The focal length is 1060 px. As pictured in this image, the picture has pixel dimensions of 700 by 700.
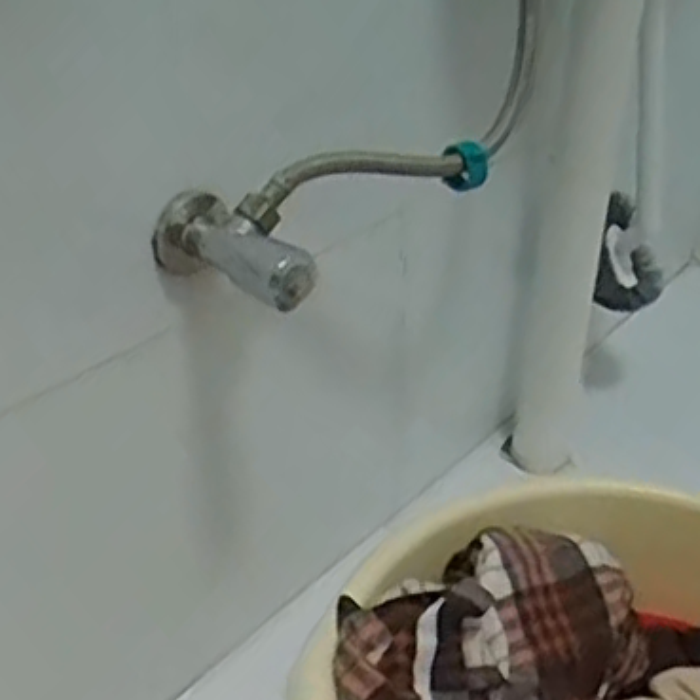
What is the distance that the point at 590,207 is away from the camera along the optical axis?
871 mm

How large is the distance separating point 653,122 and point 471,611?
1.773 feet

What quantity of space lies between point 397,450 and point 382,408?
0.123 feet

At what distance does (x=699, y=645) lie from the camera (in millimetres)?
648

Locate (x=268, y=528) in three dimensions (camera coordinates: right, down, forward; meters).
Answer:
(-0.057, 0.124, 0.752)

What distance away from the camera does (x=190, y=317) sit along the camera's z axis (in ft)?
2.018

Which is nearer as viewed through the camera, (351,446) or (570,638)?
(570,638)

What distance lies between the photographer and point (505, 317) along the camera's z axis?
886 mm

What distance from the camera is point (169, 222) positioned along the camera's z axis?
22.87 inches

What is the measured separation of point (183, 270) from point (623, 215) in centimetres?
49.8

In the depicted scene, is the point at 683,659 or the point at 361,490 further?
the point at 361,490

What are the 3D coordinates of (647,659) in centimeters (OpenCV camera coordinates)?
(17.4, 18.1, 63.4)

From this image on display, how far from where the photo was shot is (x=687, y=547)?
65.1 centimetres

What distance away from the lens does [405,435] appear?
81.5 centimetres

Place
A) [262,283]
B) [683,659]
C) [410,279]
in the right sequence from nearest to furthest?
[262,283], [683,659], [410,279]

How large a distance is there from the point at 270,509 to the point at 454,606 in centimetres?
23.3

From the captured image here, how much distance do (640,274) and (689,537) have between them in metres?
0.394

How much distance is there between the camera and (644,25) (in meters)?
0.795

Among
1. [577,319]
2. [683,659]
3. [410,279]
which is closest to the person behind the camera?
[683,659]

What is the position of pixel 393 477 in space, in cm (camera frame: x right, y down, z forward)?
(3.4, 9.7, 82.5)

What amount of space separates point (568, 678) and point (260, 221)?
0.286 metres

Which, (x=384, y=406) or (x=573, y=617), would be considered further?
(x=384, y=406)

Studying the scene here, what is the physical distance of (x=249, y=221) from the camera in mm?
565
